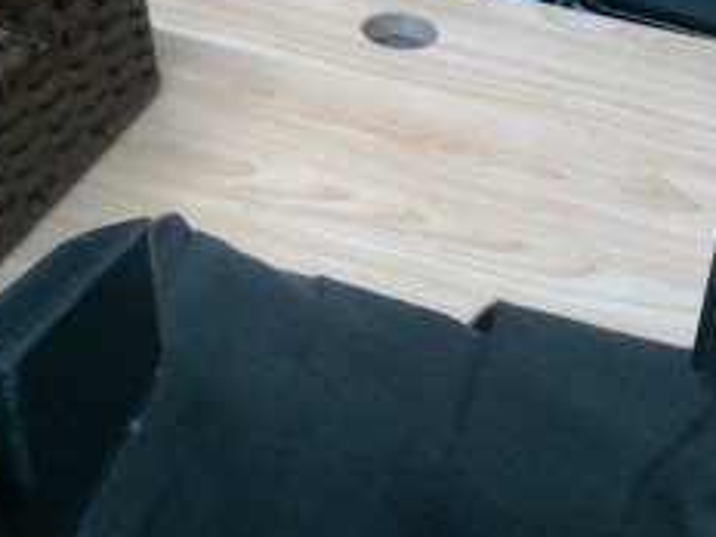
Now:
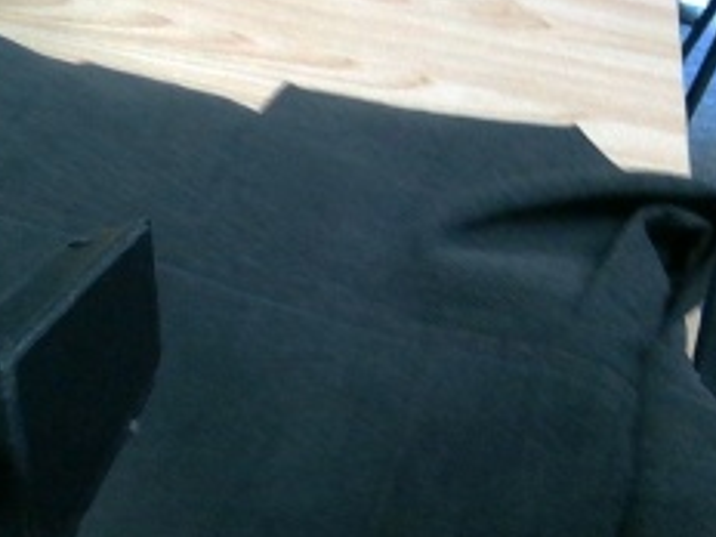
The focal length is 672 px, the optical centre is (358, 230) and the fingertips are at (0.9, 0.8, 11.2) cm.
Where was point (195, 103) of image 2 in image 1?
[423, 323]
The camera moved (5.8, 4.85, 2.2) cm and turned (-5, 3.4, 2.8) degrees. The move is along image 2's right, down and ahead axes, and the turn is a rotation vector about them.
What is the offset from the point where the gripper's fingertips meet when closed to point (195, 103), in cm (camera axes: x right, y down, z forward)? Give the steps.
In image 1: (423, 323)
Lens distortion: small
With the camera's turn undone = (423, 323) rotated by (5, -3.4, -2.8) degrees = (386, 261)
Parallax in x = 386 - 195 = 191 px
Pixels from centre = 386 - 358 = 28 px
Depth = (focal length * move right - pixels from centre * move ahead) / parallax = (672 * 5.8 - 28 * 2.2) / 191 = (3897.6 - 61.6) / 191 = 3836 / 191 = 20.1 cm
Right of the camera = (x - centre x) * depth / focal length = (195 - 358) * 20.1 / 672 = -4.9 cm
Down from the camera = (y - centre y) * depth / focal length = (103 - 230) * 20.1 / 672 = -3.8 cm
From the fingertips = (right, down, depth) - fingertips = (-4.9, -3.8, 20.1) - (0.9, 0.8, 11.2) = (-5.8, -4.6, 8.9) cm
Between the fingers? no
